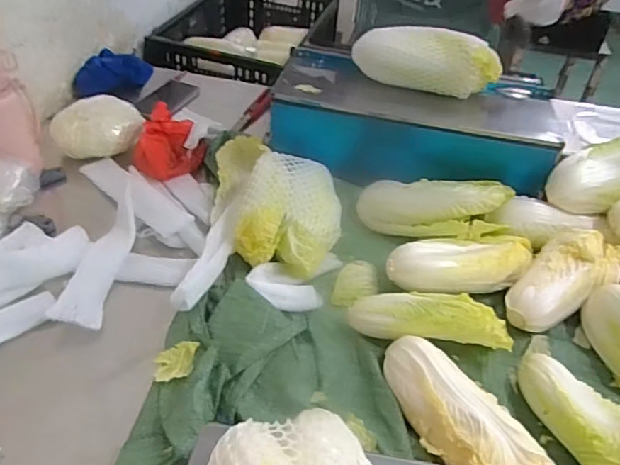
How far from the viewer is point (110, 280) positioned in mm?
770

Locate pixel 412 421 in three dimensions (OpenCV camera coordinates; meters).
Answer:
(0.120, 0.220, 0.621)

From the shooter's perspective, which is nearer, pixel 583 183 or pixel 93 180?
pixel 583 183

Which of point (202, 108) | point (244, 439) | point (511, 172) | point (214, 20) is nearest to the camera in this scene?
point (244, 439)

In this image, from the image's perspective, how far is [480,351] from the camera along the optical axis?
0.730m

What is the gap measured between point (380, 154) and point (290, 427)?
25.46 inches

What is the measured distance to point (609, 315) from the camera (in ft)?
2.379

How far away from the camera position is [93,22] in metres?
1.180

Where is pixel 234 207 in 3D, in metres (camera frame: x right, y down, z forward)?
(-0.119, -0.040, 0.861)

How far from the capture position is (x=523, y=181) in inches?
36.40

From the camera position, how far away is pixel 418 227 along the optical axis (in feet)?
2.766

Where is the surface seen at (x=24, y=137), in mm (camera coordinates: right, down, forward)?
(-468, -155, 898)

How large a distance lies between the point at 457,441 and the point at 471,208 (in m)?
0.383

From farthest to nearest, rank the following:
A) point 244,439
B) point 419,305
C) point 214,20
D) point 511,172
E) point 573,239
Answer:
point 214,20, point 511,172, point 573,239, point 419,305, point 244,439

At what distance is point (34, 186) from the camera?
2.864 ft

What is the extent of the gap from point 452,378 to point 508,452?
0.100 metres

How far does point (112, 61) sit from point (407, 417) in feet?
3.155

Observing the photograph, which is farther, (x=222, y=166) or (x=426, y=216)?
(x=222, y=166)

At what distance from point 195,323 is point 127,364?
99mm

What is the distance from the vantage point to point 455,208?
0.840 meters

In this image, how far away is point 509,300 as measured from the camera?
76.0 cm

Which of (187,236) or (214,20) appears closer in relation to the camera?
(187,236)

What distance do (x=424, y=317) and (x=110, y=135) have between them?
2.071 feet
